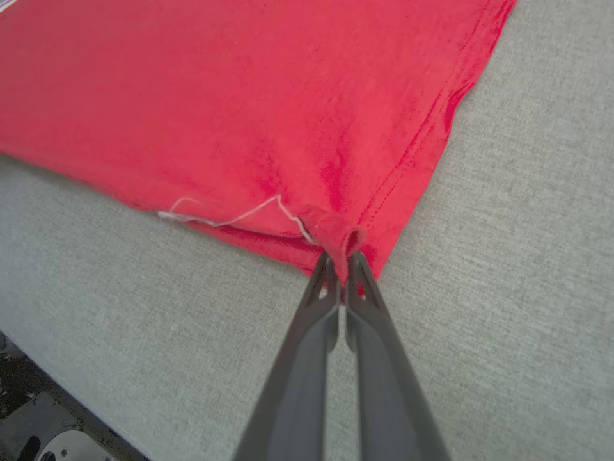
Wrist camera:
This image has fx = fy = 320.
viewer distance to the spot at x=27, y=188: 23.0 cm
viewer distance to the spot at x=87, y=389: 19.0 cm
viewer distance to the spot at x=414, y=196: 15.1 cm
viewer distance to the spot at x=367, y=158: 15.7 cm
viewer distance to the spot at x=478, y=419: 13.0 cm
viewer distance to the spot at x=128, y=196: 19.3 cm
